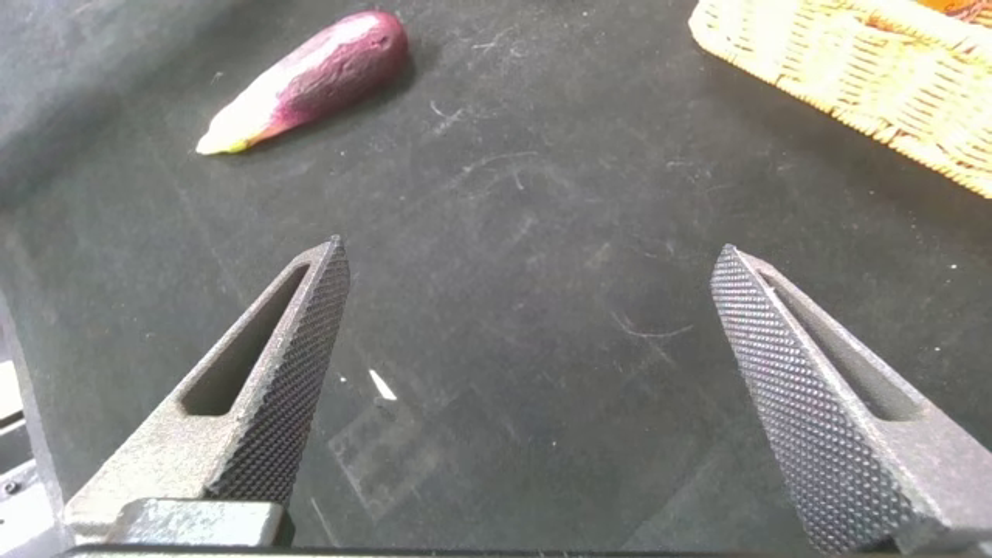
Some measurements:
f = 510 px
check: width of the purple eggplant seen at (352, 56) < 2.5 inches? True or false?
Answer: True
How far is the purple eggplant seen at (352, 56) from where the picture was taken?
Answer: Approximately 32.0 centimetres.
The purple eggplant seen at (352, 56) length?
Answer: Roughly 17.1 centimetres.
